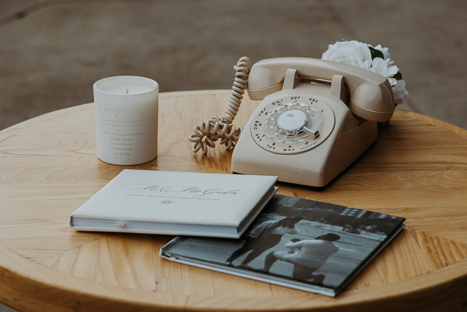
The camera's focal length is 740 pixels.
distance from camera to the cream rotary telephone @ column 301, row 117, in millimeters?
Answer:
Approximately 1012 mm.
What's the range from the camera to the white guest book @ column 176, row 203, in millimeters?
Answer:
Somewhere near 841 mm.
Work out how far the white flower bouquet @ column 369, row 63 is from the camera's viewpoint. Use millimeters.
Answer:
About 1092 mm.
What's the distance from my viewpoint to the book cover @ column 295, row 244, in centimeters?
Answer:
Maybe 80.1 cm.
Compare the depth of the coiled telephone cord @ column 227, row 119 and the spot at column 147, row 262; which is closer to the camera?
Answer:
The spot at column 147, row 262 is nearer.
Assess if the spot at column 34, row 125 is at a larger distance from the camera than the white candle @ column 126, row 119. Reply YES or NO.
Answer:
YES
